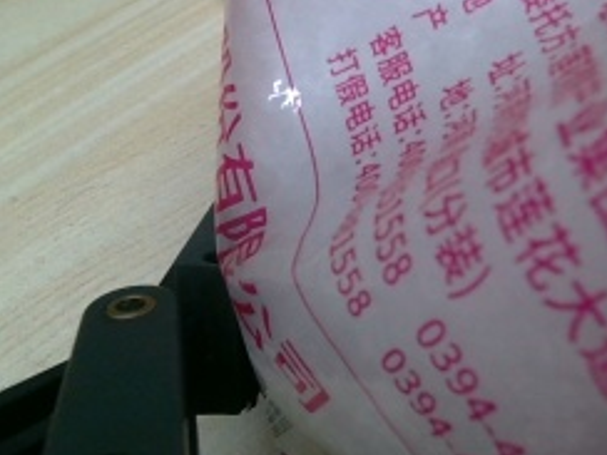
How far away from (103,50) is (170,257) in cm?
6.4

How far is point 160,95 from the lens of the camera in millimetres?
136

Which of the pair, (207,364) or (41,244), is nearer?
(207,364)

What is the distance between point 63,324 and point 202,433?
0.04 m

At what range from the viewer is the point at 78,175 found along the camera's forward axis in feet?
0.41

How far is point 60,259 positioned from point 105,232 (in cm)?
1.0

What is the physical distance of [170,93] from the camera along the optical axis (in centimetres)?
13.6

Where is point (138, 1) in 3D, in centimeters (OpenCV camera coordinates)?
(-4.5, -6.3, 15.3)

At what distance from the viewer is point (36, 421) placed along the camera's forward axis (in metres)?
0.07

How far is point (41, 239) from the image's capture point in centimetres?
11.9

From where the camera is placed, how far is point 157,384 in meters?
0.07

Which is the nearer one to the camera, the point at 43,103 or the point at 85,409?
the point at 85,409

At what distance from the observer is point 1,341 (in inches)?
4.29

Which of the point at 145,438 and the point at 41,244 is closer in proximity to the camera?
the point at 145,438

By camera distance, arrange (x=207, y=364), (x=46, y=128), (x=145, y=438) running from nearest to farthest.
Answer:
(x=145, y=438) < (x=207, y=364) < (x=46, y=128)

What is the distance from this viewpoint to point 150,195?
0.12 m

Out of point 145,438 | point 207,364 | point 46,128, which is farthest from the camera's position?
point 46,128

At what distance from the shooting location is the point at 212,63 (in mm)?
140

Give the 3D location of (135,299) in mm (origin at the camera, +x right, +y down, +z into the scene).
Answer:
(-24, 10, 82)

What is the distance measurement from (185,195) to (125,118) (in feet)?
0.09

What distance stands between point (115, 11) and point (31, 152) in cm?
4.8

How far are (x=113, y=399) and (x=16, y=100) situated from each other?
0.10m

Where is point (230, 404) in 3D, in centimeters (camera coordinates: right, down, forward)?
(-1.0, 2.5, 8.0)
